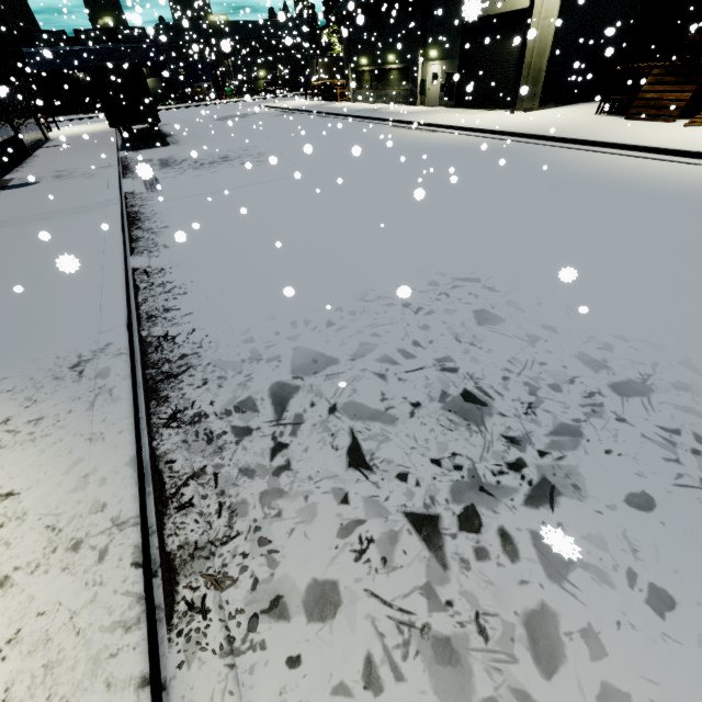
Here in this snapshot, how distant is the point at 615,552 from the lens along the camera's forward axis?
2535 mm

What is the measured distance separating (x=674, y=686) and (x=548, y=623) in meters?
0.64

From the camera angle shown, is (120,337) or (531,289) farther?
(531,289)

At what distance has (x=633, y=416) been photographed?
3.46 meters

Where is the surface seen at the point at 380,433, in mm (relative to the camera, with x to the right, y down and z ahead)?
(290, 826, 3502)

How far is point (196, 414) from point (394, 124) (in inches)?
891

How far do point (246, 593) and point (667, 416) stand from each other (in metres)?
4.08

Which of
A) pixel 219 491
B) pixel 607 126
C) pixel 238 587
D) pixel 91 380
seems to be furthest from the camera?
pixel 607 126

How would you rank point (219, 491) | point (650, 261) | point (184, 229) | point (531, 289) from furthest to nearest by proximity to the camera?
point (184, 229)
point (650, 261)
point (531, 289)
point (219, 491)

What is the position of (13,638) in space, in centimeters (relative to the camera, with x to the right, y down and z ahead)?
(-208, 177, 216)

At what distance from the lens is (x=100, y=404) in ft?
12.0

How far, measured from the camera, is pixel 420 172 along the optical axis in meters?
11.7

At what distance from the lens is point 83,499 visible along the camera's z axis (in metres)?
2.87

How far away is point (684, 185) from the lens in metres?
8.77

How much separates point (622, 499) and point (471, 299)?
10.5ft

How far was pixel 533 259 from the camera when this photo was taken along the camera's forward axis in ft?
20.4

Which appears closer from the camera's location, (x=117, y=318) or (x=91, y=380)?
(x=91, y=380)

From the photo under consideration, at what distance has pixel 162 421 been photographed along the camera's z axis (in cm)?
371

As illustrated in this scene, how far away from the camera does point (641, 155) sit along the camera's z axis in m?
11.1

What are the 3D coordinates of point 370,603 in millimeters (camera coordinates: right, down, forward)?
(132, 1733, 2406)

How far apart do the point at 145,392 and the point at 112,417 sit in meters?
0.63

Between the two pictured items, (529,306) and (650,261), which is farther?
(650,261)

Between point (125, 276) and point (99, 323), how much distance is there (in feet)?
5.44
